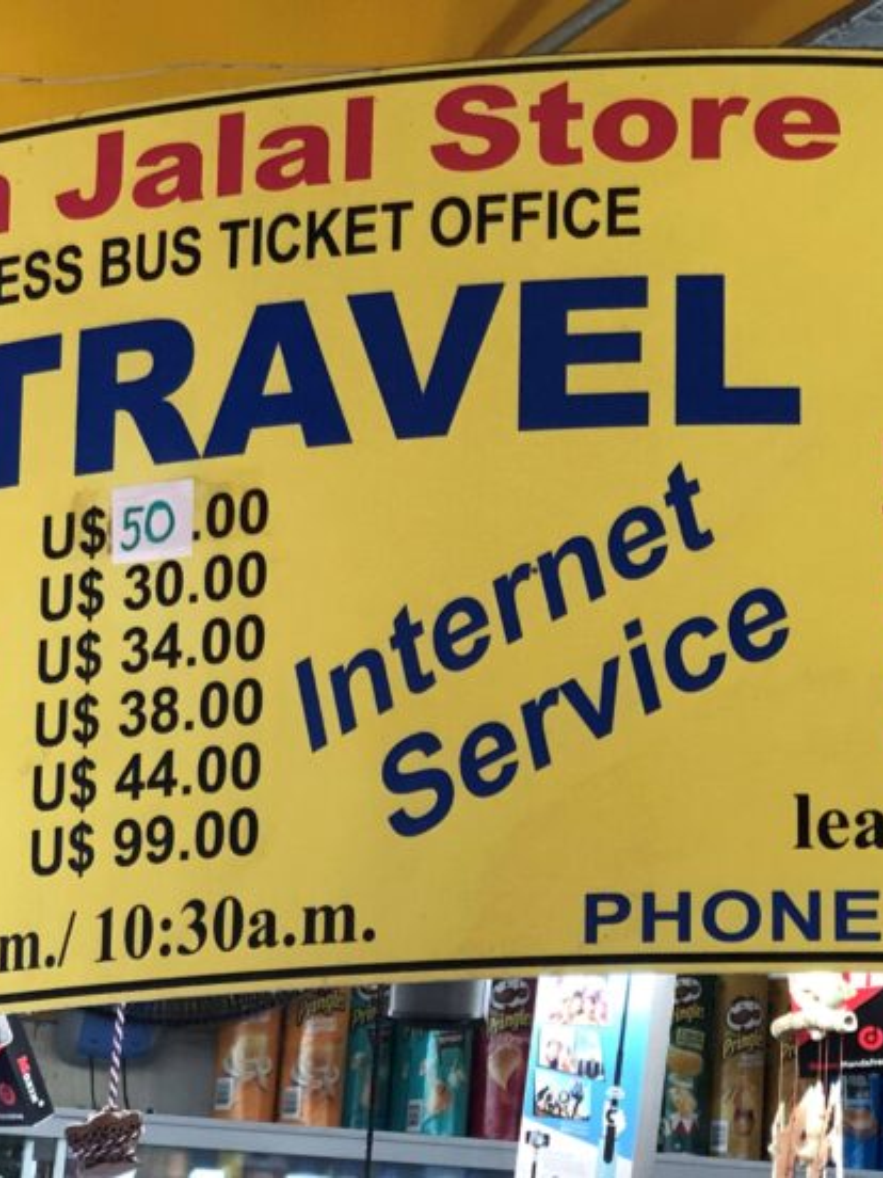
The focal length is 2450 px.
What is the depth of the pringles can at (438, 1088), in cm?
441.0
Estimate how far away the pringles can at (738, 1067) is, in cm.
434.0
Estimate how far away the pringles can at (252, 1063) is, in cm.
443.8
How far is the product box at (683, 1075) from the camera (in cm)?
433.2
